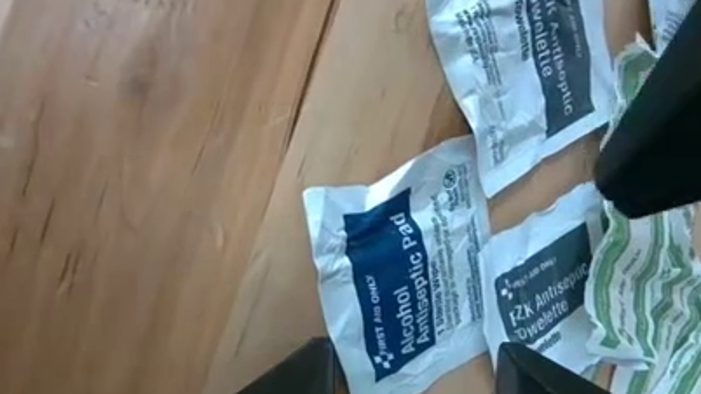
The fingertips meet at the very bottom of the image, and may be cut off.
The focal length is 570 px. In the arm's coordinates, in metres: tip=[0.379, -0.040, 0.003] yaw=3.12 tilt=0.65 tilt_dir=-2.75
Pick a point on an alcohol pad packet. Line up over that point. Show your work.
Alcohol pad packet: at (398, 283)
Spot straight below the gripper: (403, 371)
Error right in the picture ≈ -0.002 m
Error up in the picture ≈ 0.018 m
Picture right, in the arm's axes = (cos(yaw), sin(yaw)) = (cos(3.12), sin(3.12)) = (-1.000, 0.022)
Picture up, in the arm's axes = (-sin(yaw), cos(yaw)) = (-0.022, -1.000)
Move = error right · picture right + error up · picture up = -0.002 · (-1.000, 0.022) + 0.018 · (-0.022, -1.000) = (0.002, -0.018) m
New position = tip + move = (0.379, -0.040) + (0.002, -0.018) = (0.381, -0.058) m
Distance to move = √(0.002² + (-0.018)²) = 0.018 m
Lined up already (within 0.02 m)? 0.018 < 0.02, so yes
